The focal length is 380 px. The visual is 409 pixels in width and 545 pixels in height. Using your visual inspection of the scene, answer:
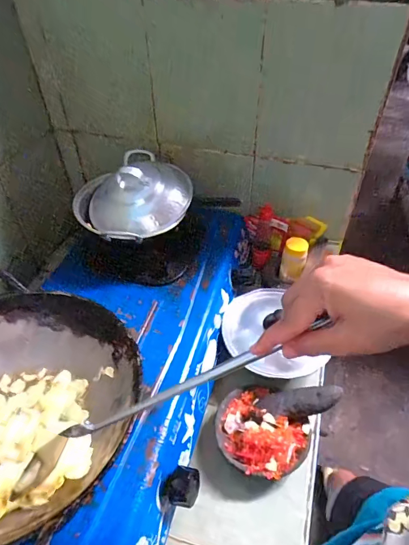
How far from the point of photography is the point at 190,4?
0.619 meters

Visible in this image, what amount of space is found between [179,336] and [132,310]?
0.095 metres

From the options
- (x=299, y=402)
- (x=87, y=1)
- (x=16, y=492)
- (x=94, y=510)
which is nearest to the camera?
(x=16, y=492)

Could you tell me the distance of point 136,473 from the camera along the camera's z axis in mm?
462

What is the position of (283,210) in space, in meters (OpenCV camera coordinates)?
(0.173, -0.134, 0.827)

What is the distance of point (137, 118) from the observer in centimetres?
79.0

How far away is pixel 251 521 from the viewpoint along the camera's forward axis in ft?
1.694

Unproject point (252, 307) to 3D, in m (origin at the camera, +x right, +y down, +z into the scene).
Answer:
(0.091, 0.066, 0.710)

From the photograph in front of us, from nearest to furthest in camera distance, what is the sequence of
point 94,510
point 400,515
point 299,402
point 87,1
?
point 400,515
point 94,510
point 299,402
point 87,1

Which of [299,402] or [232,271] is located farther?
[232,271]

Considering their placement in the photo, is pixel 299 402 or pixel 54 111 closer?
pixel 299 402

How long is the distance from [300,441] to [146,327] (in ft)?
0.972

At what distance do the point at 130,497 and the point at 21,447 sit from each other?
142mm

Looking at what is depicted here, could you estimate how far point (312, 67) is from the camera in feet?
2.472

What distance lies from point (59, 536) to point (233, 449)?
0.806ft

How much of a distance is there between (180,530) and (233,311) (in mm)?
352

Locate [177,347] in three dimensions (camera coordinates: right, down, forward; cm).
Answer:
(-4.3, 11.9, 59.7)

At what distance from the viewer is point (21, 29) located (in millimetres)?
715

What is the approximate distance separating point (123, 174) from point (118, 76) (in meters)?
0.212

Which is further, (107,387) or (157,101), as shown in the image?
(157,101)

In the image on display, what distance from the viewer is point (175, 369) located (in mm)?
574

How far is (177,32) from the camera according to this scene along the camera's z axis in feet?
2.193

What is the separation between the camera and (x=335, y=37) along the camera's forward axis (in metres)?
0.653
